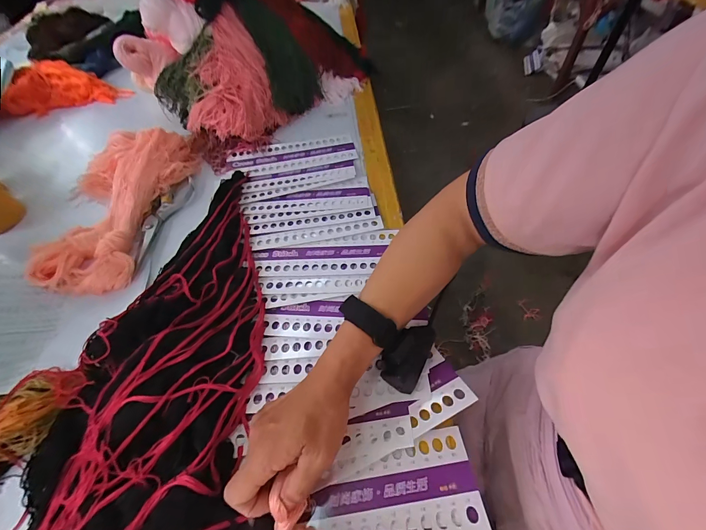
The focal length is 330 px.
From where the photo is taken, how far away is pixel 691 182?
167mm

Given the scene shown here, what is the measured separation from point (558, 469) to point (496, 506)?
0.093 metres

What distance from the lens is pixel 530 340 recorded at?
3.566 feet

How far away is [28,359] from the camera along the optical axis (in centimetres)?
40.2

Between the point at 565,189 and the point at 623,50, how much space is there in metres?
2.506

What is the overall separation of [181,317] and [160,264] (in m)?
0.139

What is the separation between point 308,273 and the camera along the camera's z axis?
449mm

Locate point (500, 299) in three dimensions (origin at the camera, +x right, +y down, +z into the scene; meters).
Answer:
(0.516, 0.121, 1.142)

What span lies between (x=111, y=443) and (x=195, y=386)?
0.268ft

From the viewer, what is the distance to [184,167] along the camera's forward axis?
0.597 m

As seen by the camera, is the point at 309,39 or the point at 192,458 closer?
the point at 192,458

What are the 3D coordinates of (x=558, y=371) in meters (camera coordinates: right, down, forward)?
(0.143, 0.074, 0.227)

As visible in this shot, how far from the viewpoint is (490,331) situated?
1.100 metres

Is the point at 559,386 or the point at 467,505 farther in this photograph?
the point at 467,505

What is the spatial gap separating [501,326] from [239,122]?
993mm

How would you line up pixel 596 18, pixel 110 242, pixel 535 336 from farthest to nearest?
1. pixel 596 18
2. pixel 535 336
3. pixel 110 242

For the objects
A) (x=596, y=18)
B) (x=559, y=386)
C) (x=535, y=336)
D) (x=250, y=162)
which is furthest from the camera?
(x=596, y=18)

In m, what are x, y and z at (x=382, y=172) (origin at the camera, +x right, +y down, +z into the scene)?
(0.052, -0.162, 0.571)

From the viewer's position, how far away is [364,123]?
656mm

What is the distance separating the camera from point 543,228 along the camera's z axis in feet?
0.827

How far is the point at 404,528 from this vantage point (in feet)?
0.933

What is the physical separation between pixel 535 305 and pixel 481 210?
100.2 centimetres

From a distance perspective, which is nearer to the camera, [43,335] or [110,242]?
[43,335]
